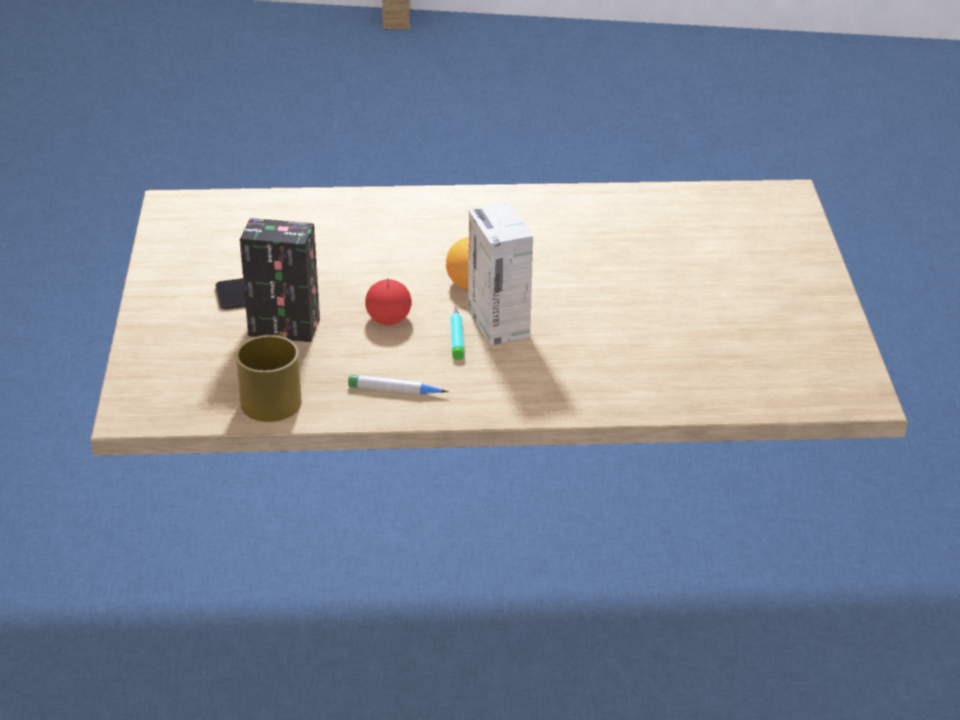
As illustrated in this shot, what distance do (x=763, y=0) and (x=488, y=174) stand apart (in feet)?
3.839

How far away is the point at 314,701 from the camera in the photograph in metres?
2.862

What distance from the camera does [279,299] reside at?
2349 millimetres

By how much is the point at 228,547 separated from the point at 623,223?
1032 mm

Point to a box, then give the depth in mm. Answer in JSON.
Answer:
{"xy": [500, 273], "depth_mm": 2316}

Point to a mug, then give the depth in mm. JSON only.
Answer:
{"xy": [269, 378], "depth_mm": 2200}

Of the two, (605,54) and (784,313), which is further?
(605,54)

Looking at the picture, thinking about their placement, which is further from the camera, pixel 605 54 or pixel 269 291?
pixel 605 54

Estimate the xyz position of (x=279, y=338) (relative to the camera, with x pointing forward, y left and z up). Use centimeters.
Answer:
(225.5, 26.6, 2.9)

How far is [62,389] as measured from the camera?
3.550 meters

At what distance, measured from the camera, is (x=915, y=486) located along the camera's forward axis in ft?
10.895

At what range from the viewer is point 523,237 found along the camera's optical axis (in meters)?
2.295

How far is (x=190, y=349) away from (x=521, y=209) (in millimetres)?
604

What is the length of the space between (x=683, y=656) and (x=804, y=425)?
2.706 feet

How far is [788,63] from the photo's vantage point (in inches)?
188.39

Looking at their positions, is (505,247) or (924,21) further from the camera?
(924,21)

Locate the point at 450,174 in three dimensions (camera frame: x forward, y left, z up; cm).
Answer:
(427.5, 7.4, 46.7)

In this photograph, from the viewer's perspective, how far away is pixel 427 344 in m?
2.385

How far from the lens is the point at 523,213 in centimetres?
266.8
